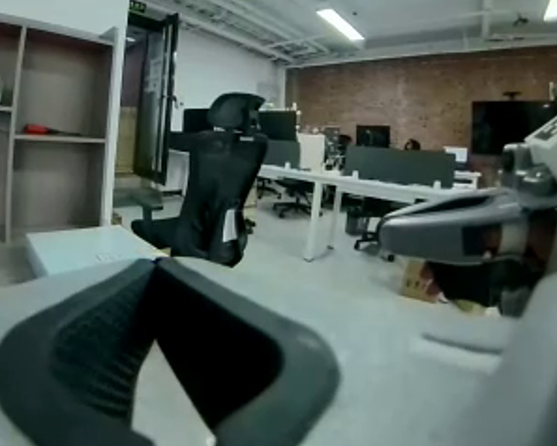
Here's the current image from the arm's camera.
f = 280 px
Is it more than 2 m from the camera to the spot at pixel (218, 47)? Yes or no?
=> Yes
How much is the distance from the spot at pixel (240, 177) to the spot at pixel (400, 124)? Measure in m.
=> 4.31
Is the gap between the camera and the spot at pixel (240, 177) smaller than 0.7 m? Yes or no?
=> No
